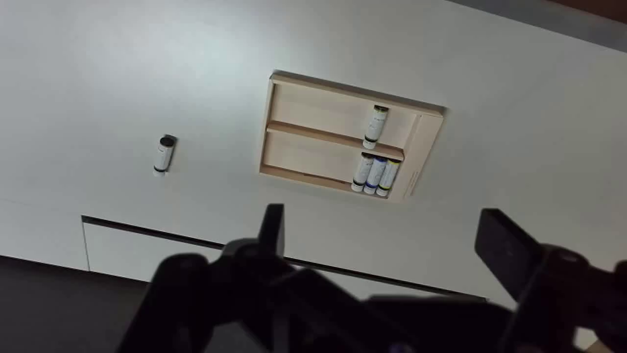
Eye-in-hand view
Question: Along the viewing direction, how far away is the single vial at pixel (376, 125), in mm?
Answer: I'd estimate 596 mm.

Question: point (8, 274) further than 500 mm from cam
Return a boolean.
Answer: true

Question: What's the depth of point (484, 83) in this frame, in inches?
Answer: Estimated at 22.7 in.

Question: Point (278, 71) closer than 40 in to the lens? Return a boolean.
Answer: true

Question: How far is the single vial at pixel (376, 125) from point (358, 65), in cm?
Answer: I'd say 10.0 cm.

